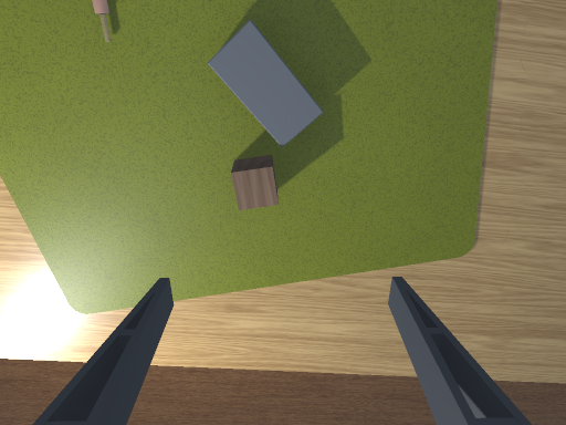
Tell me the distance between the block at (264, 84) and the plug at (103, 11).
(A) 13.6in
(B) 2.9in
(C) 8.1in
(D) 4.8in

(D) 4.8in

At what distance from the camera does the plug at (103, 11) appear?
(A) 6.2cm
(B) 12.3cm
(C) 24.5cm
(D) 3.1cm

(C) 24.5cm

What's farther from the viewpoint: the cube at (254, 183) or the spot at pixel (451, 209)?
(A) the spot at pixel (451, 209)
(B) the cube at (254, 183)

(A) the spot at pixel (451, 209)

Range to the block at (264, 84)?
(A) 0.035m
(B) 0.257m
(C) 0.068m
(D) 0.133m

(B) 0.257m

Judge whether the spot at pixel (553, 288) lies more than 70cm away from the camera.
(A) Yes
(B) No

(B) No

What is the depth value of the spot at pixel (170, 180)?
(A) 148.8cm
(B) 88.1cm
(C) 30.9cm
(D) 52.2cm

(C) 30.9cm

